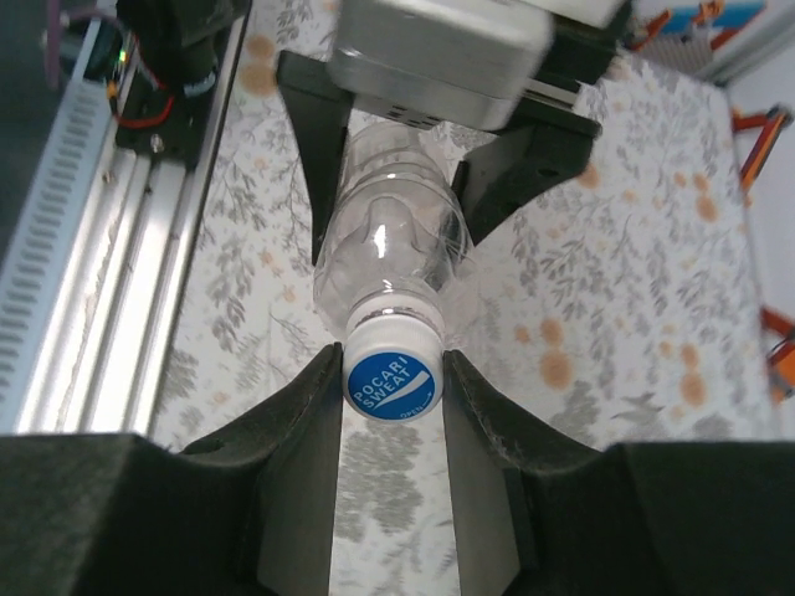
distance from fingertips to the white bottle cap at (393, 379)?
1.3 centimetres.
